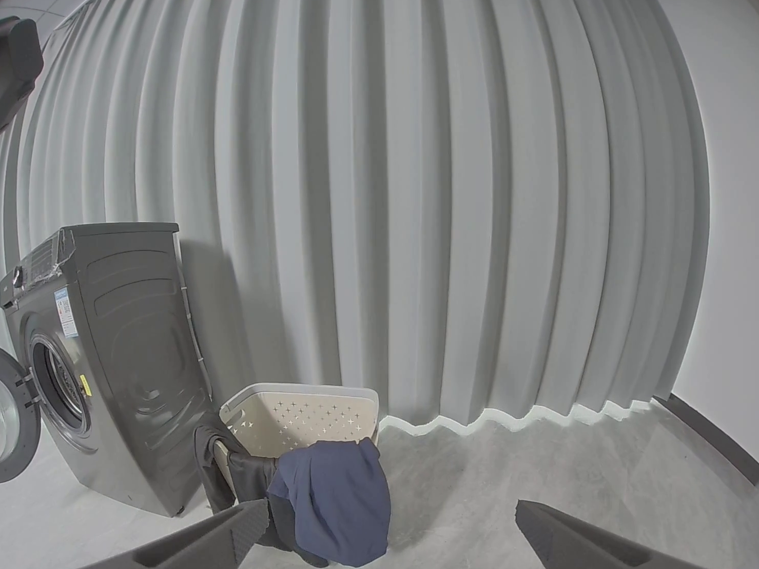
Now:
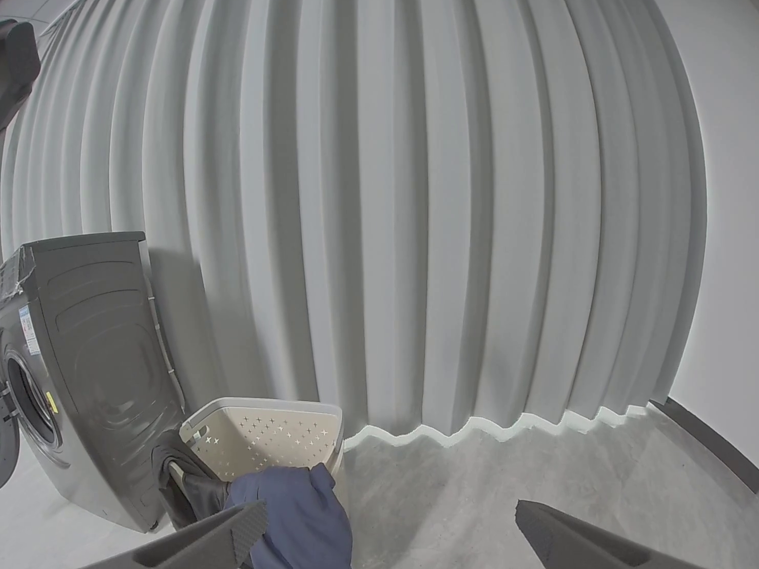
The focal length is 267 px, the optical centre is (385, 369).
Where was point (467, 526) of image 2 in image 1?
[486, 506]
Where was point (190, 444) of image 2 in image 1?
[229, 426]
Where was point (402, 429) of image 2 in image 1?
[421, 419]
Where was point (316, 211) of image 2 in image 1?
[347, 210]
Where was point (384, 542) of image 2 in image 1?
[410, 521]
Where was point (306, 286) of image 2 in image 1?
[334, 280]
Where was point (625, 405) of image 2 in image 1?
[630, 399]
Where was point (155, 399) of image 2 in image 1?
[185, 386]
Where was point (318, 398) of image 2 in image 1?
[348, 386]
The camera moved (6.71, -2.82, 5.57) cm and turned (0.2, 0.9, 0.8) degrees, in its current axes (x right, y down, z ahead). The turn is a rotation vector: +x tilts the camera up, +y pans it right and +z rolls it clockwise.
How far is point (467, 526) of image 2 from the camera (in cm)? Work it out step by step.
In image 1: (486, 506)
Lens distortion: too large to triangulate
Estimated depth ≈ 65.6 cm
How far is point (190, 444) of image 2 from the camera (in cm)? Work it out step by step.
In image 1: (229, 426)
Lens distortion: too large to triangulate
Estimated depth ≈ 53.5 cm
